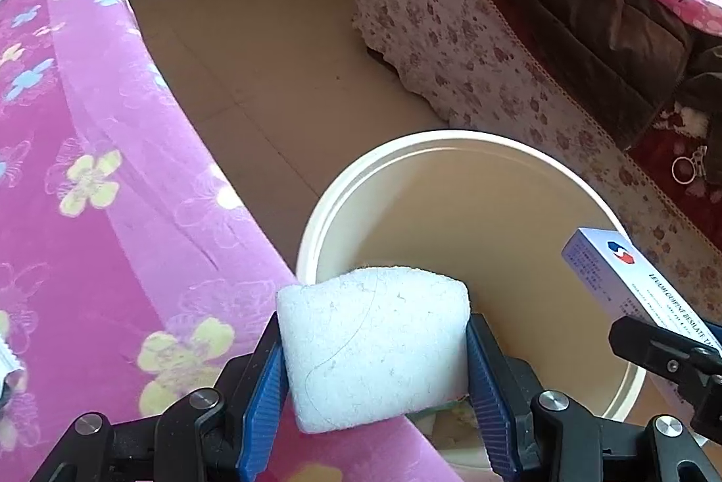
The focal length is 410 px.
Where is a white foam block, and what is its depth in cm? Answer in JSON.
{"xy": [374, 344], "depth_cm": 10.0}
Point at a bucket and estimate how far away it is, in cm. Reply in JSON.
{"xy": [483, 211], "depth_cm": 37.7}
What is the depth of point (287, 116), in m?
0.806
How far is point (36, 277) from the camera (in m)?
0.132
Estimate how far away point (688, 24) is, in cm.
36.2
